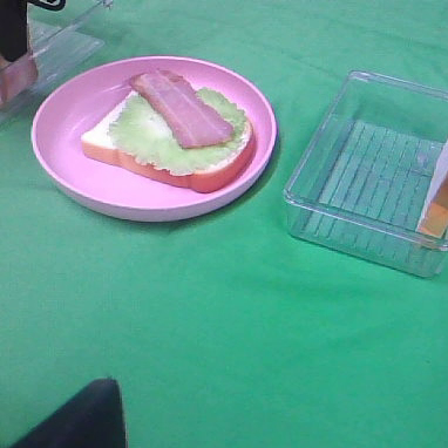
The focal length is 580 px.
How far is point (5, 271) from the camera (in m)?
0.431
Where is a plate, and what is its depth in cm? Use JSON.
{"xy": [110, 190], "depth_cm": 48.9}
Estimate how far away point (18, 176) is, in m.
0.496
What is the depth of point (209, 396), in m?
0.376
